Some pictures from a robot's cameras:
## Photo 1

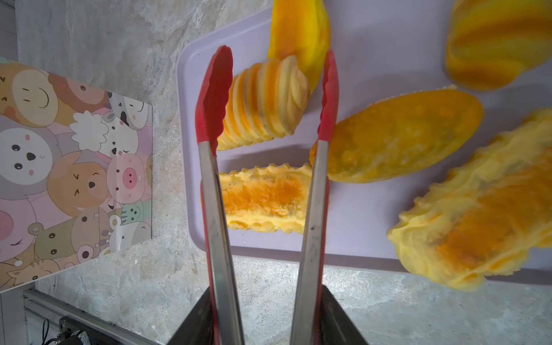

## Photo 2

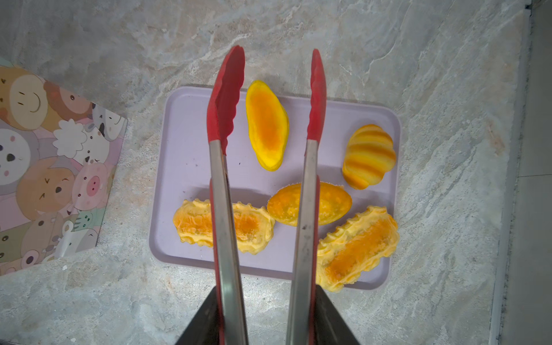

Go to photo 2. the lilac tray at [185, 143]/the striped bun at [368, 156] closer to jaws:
striped bun
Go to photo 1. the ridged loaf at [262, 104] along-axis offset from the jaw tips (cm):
10.8
